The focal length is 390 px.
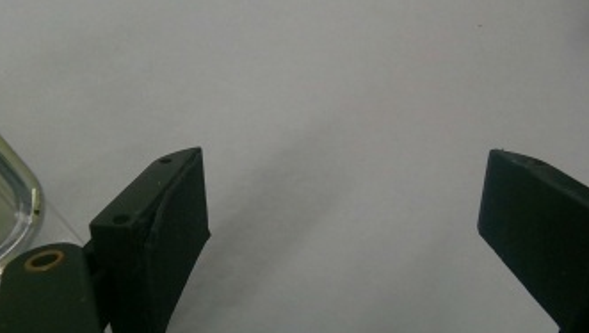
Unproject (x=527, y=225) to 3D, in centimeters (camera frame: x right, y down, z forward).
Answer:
(5.2, 1.3, 8.4)

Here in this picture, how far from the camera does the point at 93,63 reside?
151 millimetres

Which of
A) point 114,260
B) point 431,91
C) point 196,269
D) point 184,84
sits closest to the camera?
point 114,260

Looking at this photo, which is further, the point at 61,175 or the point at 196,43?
the point at 196,43

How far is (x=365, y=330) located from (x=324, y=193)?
5.3 centimetres

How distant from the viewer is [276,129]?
160mm

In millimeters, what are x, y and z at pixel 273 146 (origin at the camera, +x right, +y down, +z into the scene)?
(-8, -8, 156)

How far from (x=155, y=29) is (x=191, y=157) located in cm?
9.4

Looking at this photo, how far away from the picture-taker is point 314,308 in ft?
0.45

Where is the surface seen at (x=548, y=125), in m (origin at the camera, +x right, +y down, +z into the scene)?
(0.137, -0.022, 0.203)

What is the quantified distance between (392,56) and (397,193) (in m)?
0.07

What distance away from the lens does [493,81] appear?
0.21m

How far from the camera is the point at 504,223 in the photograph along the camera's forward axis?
91 mm

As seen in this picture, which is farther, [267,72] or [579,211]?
[267,72]

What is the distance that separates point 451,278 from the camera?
0.15 m

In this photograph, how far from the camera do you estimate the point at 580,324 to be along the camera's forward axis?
2.75 inches

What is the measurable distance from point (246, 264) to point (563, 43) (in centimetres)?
23.8

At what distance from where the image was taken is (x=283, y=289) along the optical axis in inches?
5.38

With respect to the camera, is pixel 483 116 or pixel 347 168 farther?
pixel 483 116

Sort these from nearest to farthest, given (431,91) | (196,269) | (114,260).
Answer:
1. (114,260)
2. (196,269)
3. (431,91)

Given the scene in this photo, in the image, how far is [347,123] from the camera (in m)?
0.17

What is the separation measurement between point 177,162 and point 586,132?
225mm
